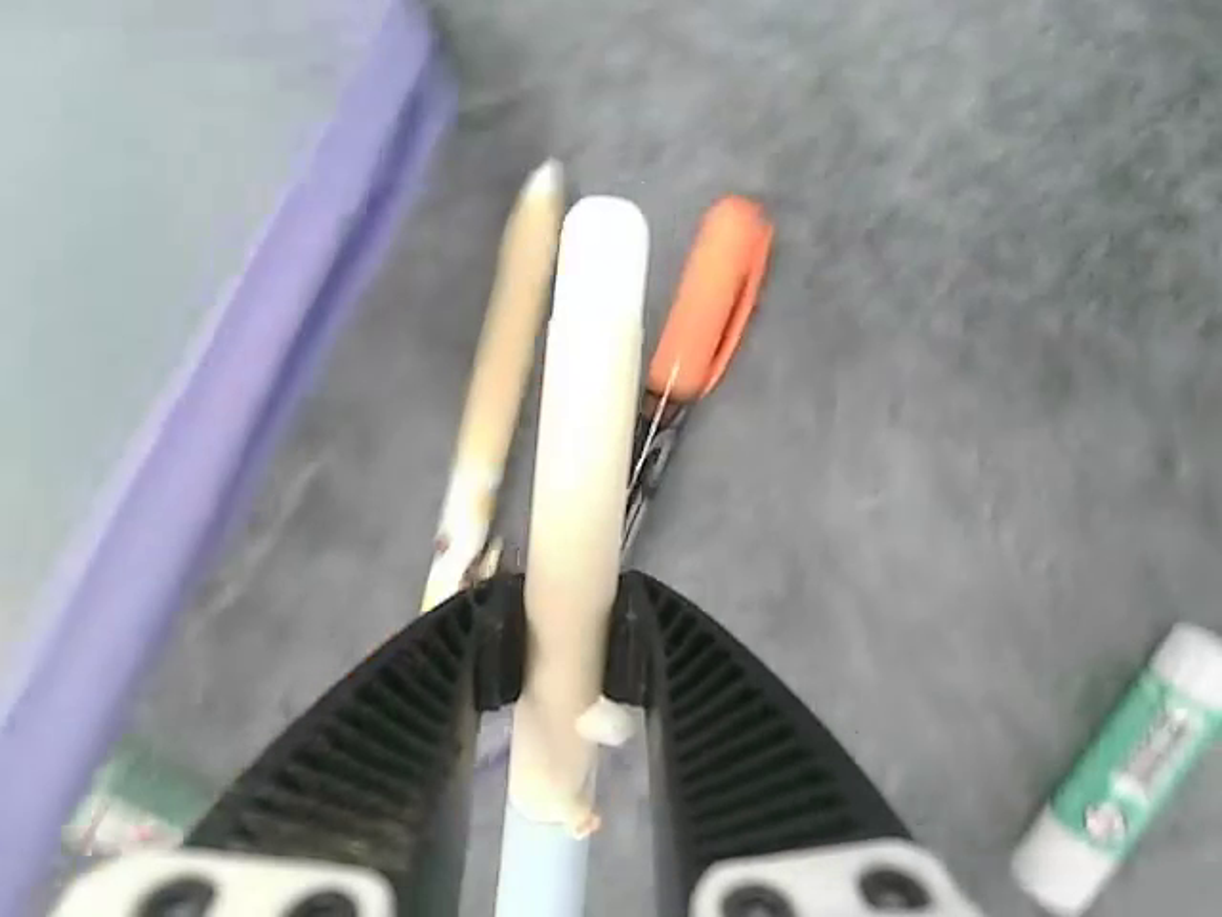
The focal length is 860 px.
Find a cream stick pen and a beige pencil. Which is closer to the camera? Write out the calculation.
Cream stick pen: at (581, 381), depth: about 12.3 cm
Beige pencil: at (499, 362), depth: about 18.4 cm
Depths: 12.3 < 18.4
Closer: cream stick pen
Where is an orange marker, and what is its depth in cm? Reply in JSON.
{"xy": [711, 295], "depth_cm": 17.7}
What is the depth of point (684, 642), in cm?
11.7
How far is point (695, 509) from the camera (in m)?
0.204
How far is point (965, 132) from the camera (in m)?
0.176
